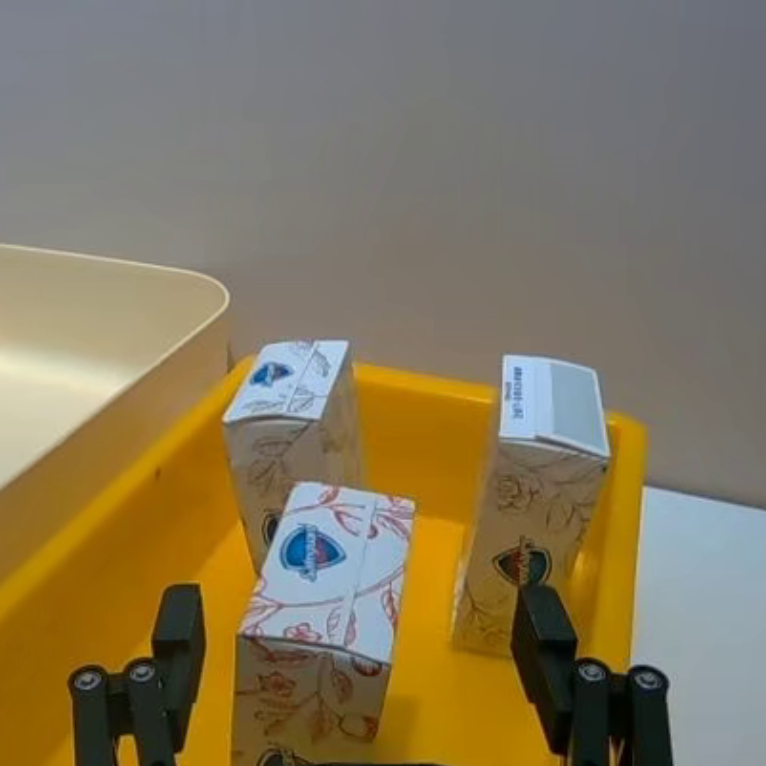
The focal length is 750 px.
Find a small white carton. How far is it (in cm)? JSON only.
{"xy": [543, 482], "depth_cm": 23.8}
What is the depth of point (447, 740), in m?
0.260
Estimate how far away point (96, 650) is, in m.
0.265
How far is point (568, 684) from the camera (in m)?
0.148
